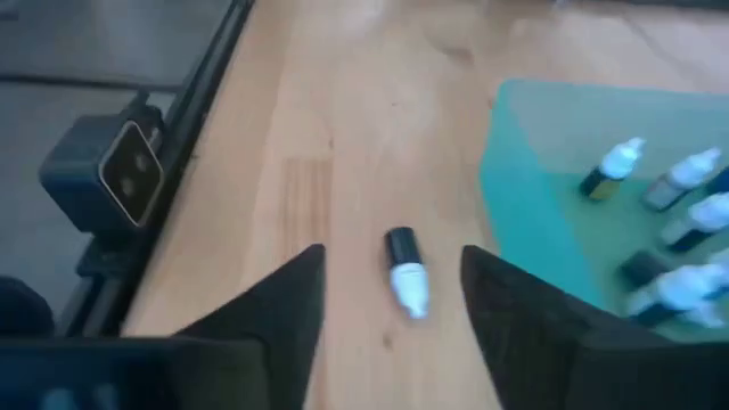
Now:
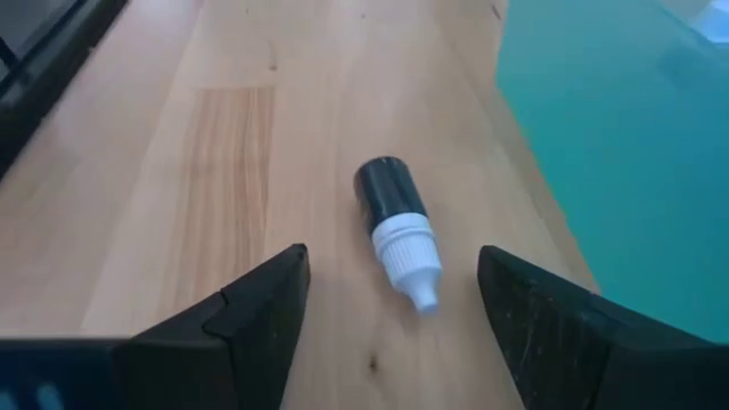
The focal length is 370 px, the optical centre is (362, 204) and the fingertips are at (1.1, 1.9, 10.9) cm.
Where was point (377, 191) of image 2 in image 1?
[396, 248]
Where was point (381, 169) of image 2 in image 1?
[399, 234]
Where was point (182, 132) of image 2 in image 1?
[277, 194]
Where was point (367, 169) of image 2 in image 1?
[391, 233]
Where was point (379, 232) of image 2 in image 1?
[395, 272]
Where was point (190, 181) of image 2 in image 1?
[283, 229]
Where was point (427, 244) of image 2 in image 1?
[423, 281]
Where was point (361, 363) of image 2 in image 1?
[379, 340]
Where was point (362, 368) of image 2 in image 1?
[383, 341]
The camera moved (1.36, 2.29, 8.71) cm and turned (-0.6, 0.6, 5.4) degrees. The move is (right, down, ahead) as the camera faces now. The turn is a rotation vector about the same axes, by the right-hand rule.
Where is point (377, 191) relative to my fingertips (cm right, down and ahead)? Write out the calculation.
Match in image 1: (396, 248)
Lens distortion: small
With the camera's turn undone = (396, 248) rotated by (0.6, -0.6, -5.4) degrees = (396, 241)
Parallax in y = 241 − 191 = 50 px
Pixels from centre = 241 − 204 = 37 px
Depth = (focal length × move down − pixels from centre × move ahead) ÷ parallax = (370 × 2.29 − 37 × 8.71) ÷ 50 = (847.3 − 322.27) ÷ 50 = 525.03 ÷ 50 = 10.5 cm
Right of the camera = (x − centre x) × depth ÷ focal length = (377 − 362) × 10.5 ÷ 370 = 0.4 cm
Down from the camera = (y − centre y) × depth ÷ focal length = (191 − 204) × 10.5 ÷ 370 = -0.4 cm
Offset = (right, down, depth) − fingertips = (0.4, -0.4, 10.5) − (1.1, 1.9, 10.9) = (-0.7, -2.3, -0.4) cm
Between the fingers? no
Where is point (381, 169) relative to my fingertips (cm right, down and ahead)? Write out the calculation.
Match in image 1: (399, 234)
Lens distortion: small
With the camera's turn undone = (399, 234) rotated by (0.6, -0.6, -5.4) degrees = (398, 227)
Parallax in y = 227 − 169 = 58 px
Pixels from centre = 227 − 204 = 23 px
Depth = (focal length × move down − pixels from centre × move ahead) ÷ parallax = (370 × 2.29 − 23 × 8.71) ÷ 58 = (847.3 − 200.33) ÷ 58 = 646.97 ÷ 58 = 11.2 cm
Right of the camera = (x − centre x) × depth ÷ focal length = (381 − 362) × 11.2 ÷ 370 = 0.6 cm
Down from the camera = (y − centre y) × depth ÷ focal length = (169 − 204) × 11.2 ÷ 370 = -1.1 cm
Offset = (right, down, depth) − fingertips = (0.6, -1.1, 11.2) − (1.1, 1.9, 10.9) = (-0.5, -3.0, 0.3) cm
Between the fingers? no
